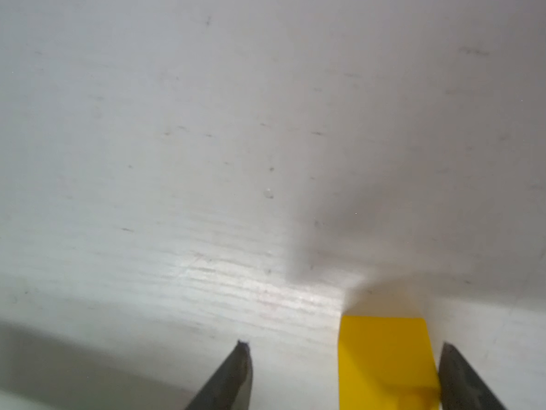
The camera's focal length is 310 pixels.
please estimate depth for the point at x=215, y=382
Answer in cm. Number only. 8.5
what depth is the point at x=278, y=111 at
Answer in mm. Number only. 102
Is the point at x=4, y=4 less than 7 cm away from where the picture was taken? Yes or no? No.
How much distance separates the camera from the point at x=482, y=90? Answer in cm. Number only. 8.3
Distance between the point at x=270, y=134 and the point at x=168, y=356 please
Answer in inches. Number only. 3.9
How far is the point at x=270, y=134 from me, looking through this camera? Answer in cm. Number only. 10.5
